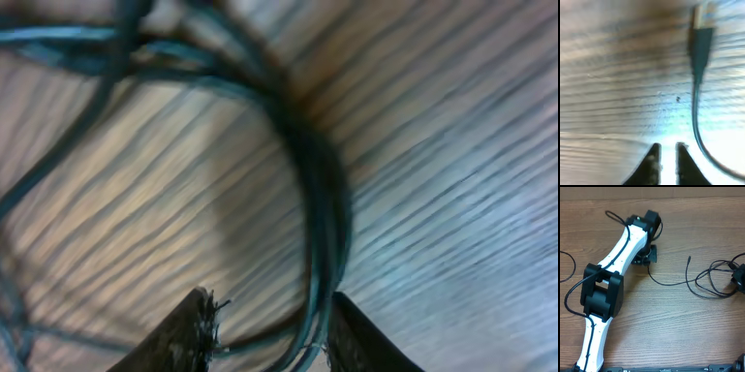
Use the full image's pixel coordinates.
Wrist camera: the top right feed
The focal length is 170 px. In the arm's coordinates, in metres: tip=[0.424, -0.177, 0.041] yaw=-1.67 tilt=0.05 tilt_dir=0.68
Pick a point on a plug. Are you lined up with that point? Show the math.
Plug: pixel (702, 31)
Where the gripper would land: (671, 112)
Gap right in the picture ≈ 0.019 m
Gap up in the picture ≈ 0.062 m
Picture right, in the arm's axes = (cos(yaw), sin(yaw)) = (cos(-1.67), sin(-1.67)) = (-0.099, -0.995)
Picture up, in the arm's axes = (-sin(yaw), cos(yaw)) = (0.995, -0.099)
Move = gap right * picture right + gap up * picture up = 0.019 * (-0.099, -0.995) + 0.062 * (0.995, -0.099) = (0.060, -0.025) m
Goal = tip + move = (0.424, -0.177) + (0.060, -0.025) = (0.484, -0.202) m
Distance to move = sqrt(0.060^2 + (-0.025)^2) = 0.065 m
Lined up (within 0.02 m)? 0.065 >= 0.02, so no
